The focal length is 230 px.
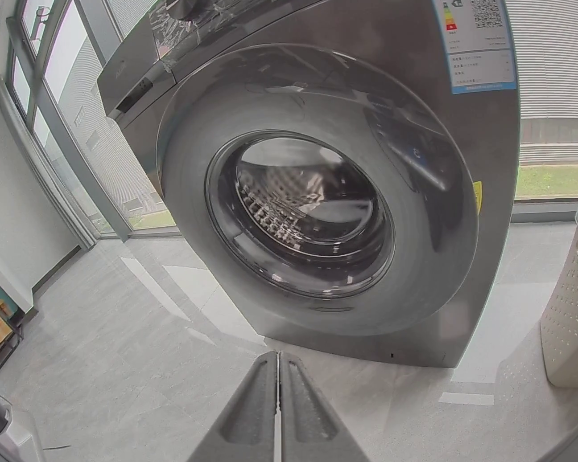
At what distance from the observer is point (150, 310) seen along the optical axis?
1.06 metres

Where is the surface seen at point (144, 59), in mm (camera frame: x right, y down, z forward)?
(-200, -245, 244)

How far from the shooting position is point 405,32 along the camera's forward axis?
0.503 ft

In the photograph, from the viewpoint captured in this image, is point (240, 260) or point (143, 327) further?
point (143, 327)

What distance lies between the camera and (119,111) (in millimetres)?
326

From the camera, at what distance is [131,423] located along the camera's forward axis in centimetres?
54.9

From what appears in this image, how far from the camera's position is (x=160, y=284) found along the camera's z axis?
1235mm

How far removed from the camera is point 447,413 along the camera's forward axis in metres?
0.38

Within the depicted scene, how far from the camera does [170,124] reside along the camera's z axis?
31.5 centimetres

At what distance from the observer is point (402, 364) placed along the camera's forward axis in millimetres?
518

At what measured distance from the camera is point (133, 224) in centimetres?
214.3

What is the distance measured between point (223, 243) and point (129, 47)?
1.275 feet

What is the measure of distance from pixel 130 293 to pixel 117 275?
48.2cm

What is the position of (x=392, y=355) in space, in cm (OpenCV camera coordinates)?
(24.8, 29.4, 49.0)

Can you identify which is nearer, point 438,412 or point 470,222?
point 470,222

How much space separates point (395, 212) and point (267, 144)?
0.623ft

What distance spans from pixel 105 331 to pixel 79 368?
261 millimetres

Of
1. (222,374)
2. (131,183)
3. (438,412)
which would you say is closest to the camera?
(438,412)

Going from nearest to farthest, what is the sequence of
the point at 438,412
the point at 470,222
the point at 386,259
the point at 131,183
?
1. the point at 470,222
2. the point at 386,259
3. the point at 438,412
4. the point at 131,183

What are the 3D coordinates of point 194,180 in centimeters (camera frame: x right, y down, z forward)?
(-16.3, -8.8, 37.9)

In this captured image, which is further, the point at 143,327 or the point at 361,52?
the point at 143,327

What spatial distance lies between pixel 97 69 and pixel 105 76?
1.40 meters

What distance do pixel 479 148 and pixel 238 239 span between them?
1.315ft
